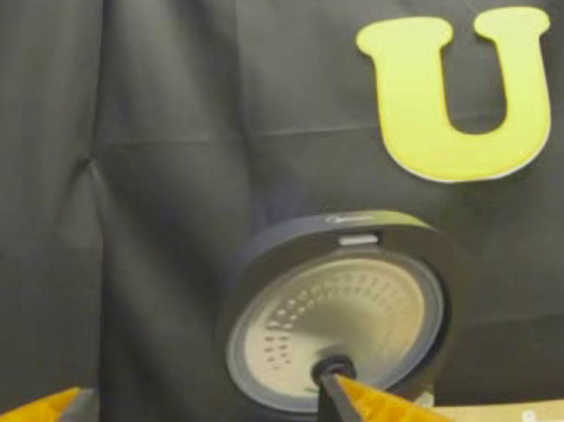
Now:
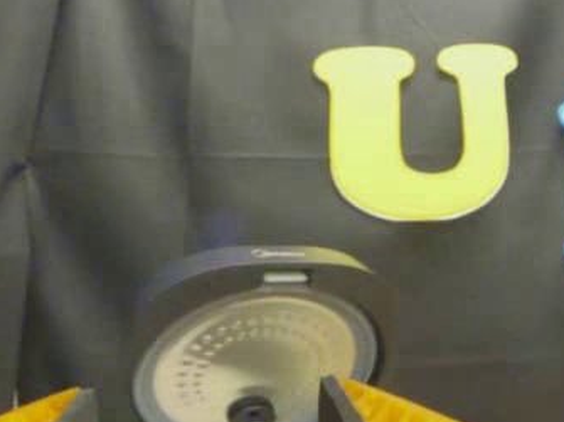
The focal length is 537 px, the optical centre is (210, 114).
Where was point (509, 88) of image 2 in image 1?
[544, 47]
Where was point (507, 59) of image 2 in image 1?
[540, 20]
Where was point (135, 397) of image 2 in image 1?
[228, 366]
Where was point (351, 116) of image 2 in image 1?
[396, 86]
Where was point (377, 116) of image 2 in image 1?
[422, 84]
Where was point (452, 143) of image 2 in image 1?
[495, 104]
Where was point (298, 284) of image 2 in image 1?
[371, 246]
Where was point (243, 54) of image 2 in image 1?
[287, 35]
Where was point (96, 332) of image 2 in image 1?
[175, 312]
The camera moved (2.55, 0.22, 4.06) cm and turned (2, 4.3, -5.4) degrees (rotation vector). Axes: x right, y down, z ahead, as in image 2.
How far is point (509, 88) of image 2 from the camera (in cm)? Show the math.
Same point in image 1: (544, 47)
Lens distortion: too large to triangulate
Depth by eye ≈ 80.4 cm
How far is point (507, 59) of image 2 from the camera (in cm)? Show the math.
Same point in image 1: (540, 20)
Lens distortion: too large to triangulate
Depth by eye ≈ 80.4 cm
